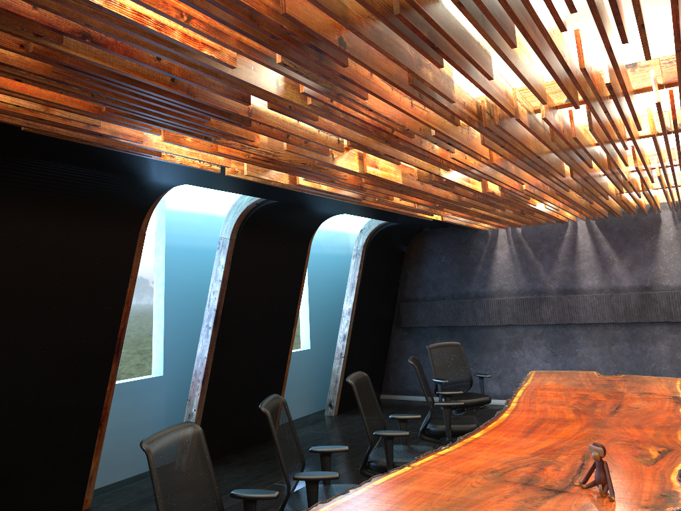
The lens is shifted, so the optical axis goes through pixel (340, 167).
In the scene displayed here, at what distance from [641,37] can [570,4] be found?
1.76 feet

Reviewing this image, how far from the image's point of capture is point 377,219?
899 centimetres

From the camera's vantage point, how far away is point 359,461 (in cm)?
688

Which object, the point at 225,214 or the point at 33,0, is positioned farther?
the point at 225,214

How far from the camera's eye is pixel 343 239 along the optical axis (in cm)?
1166

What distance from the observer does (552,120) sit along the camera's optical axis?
378cm

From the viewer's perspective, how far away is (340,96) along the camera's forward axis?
3104 mm

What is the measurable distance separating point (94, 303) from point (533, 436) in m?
4.00

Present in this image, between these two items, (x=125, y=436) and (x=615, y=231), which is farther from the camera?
(x=615, y=231)

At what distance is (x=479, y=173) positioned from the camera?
17.4 ft

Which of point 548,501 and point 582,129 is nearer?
point 548,501

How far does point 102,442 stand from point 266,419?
2685 millimetres

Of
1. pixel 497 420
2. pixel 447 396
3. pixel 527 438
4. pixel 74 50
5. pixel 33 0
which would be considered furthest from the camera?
pixel 447 396

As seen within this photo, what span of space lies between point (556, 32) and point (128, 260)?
466 cm

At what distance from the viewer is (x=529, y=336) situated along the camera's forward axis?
9.77m

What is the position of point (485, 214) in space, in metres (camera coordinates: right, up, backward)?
(2.03, -0.65, -8.14)

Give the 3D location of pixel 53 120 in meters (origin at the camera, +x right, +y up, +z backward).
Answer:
(-1.56, 0.26, -3.17)

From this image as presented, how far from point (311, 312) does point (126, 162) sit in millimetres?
6319

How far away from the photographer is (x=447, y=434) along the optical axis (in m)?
5.82

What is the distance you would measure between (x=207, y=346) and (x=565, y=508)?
16.0ft

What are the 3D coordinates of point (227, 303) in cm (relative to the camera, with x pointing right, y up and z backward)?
(-137, -164, -707)

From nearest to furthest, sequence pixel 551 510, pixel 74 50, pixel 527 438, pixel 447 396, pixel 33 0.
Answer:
pixel 33 0
pixel 74 50
pixel 551 510
pixel 527 438
pixel 447 396

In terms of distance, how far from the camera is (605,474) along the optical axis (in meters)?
3.11
